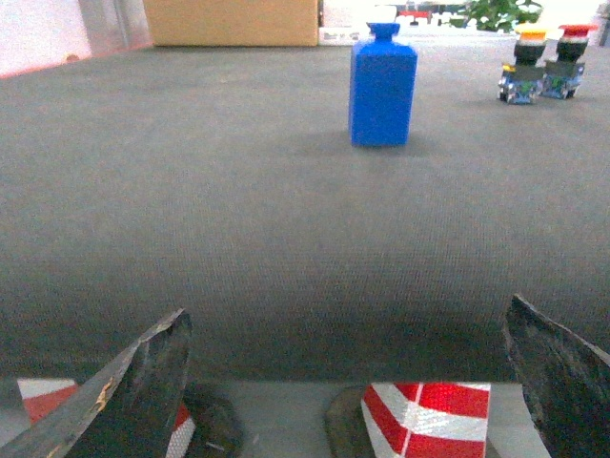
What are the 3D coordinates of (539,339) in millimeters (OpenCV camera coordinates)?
(51, 23, 86)

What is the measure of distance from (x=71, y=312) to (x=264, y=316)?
93 mm

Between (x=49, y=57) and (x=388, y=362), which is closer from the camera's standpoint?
(x=388, y=362)

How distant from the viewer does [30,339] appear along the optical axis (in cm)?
18.4

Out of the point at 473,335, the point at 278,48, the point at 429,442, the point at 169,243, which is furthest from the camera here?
the point at 278,48

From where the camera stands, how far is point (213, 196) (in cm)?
24.2

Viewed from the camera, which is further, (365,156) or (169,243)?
(365,156)

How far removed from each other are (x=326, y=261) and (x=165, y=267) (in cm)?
8.1

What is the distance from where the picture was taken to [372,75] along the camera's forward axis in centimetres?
28.6

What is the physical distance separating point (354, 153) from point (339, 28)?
3.025ft

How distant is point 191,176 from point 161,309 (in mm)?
116

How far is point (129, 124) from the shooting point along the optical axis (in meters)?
0.38

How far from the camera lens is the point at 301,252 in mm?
196

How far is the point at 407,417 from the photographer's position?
659 millimetres

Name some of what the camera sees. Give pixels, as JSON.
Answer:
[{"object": "cardboard box", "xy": [233, 21]}]

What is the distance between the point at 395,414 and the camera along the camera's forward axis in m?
0.69

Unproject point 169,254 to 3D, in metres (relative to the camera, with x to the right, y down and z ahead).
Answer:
(-0.075, 0.008, 0.199)

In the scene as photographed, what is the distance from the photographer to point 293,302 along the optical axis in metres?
0.18
